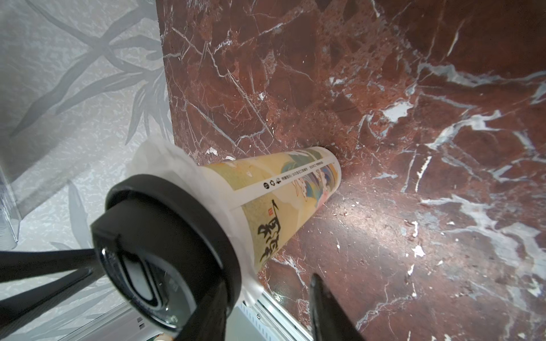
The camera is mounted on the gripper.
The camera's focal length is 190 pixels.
What lateral offset do the fingertips have to make up to be aligned with the black lid?
left by 1.7 in
vertical offset, wrist-cam image, gripper line to the black lid
up by 1.0 in
